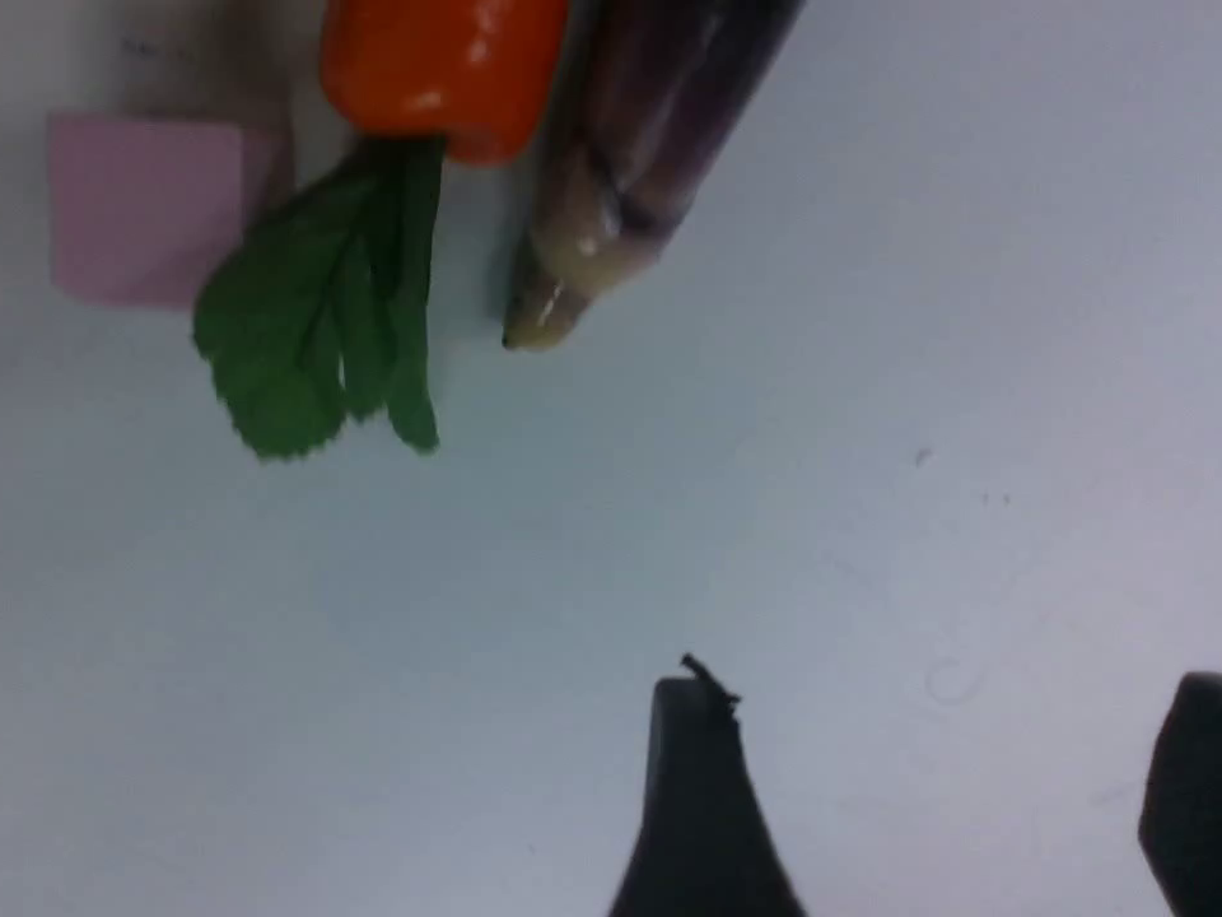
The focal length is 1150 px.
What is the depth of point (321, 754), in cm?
26.3
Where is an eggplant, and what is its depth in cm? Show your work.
Position in the image: (680, 59)
Opposite edges: (571, 129), (695, 195)
Size in pixels = sqrt((695 - 571)**2 + (195 - 129)**2) = 140 px
True size ~ 2.5 cm
Depth = focal length * true size / size in pixels = 1150 * 2.5 / 140 = 20.5 cm
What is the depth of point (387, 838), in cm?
26.6
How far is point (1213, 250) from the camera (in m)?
0.220
